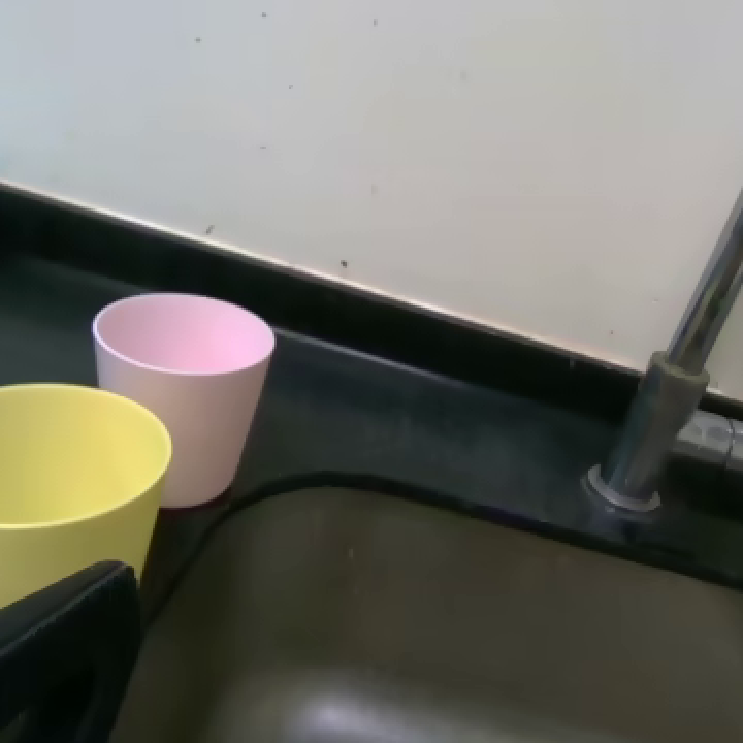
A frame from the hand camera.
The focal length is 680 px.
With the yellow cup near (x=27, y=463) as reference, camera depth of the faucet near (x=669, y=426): farther.
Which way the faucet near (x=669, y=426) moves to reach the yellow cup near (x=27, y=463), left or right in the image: left.
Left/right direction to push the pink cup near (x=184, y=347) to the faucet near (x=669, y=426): right.
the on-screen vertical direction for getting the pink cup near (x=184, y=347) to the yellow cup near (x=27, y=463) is down
